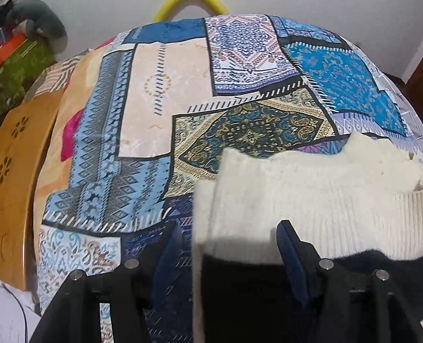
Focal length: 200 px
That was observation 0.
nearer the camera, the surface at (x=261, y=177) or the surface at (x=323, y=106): surface at (x=261, y=177)
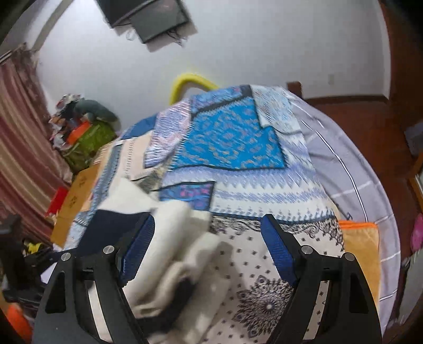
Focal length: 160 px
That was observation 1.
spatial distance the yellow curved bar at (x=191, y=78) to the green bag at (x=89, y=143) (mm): 1132
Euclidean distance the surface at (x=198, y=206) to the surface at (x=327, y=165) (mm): 295
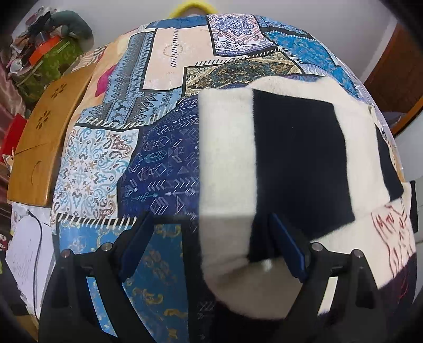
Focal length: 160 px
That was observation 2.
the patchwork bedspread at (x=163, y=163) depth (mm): 155
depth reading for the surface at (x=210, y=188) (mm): 119
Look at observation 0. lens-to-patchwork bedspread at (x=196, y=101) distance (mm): 348
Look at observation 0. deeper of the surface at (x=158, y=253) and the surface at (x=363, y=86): surface at (x=363, y=86)
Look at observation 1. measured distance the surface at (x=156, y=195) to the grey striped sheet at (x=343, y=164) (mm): 421
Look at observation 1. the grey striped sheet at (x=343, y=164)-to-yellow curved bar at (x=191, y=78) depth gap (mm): 908
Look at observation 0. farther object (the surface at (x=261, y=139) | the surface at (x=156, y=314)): surface at (x=261, y=139)
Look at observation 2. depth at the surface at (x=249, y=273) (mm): 90
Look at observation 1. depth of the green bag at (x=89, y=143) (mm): 1288
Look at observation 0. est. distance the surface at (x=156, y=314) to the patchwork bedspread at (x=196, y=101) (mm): 328
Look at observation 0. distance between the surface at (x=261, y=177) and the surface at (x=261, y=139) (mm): 120
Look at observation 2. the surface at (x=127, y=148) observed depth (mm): 202
